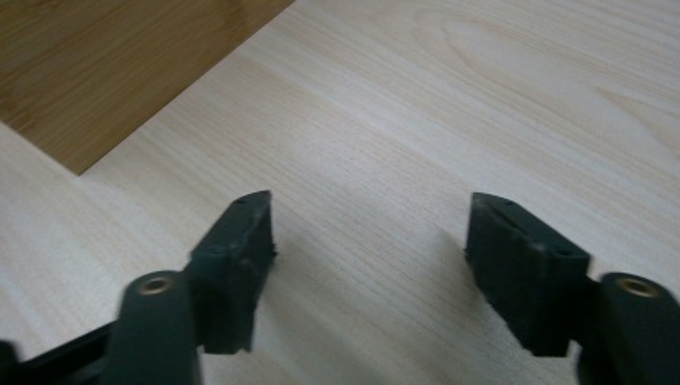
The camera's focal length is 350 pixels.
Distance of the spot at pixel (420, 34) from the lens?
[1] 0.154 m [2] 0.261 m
[1]

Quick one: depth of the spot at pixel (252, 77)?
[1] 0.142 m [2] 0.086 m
[1]

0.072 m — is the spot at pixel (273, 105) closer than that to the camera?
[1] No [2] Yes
[1]

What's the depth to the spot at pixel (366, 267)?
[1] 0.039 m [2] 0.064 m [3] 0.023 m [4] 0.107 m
[4]

